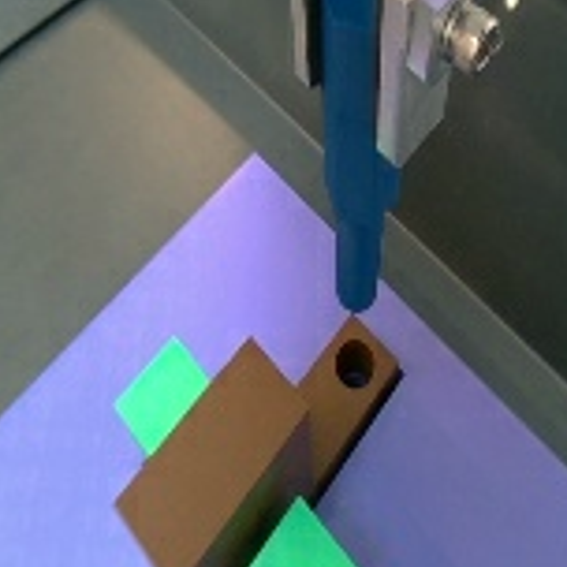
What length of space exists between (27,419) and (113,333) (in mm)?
48

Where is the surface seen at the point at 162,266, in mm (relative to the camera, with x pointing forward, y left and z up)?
(319, 64, 7)

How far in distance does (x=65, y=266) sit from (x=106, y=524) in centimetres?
15.8

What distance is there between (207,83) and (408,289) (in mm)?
197

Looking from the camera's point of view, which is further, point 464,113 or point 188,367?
point 464,113

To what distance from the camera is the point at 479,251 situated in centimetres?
34.7

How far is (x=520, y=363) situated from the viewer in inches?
13.49

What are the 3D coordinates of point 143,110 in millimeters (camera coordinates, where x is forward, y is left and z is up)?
(436, 104, 97)

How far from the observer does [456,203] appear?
1.135 ft

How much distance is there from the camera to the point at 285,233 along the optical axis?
0.323 m

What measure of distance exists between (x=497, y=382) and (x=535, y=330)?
3.3 centimetres

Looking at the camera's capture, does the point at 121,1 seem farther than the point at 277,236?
Yes

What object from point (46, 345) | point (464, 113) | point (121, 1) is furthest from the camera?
point (121, 1)

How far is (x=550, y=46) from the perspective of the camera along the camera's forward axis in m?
0.268

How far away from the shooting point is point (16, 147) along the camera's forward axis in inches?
16.86

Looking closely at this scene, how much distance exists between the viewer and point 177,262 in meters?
0.319

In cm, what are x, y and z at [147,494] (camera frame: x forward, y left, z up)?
(19.4, 4.3, -5.0)

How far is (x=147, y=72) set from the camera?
0.451 m

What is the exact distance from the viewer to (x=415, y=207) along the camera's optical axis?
371 millimetres

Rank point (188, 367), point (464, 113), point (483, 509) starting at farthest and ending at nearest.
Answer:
point (464, 113), point (483, 509), point (188, 367)

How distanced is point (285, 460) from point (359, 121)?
96mm

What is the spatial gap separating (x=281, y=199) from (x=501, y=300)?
0.142 meters

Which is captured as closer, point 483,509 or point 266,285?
point 483,509
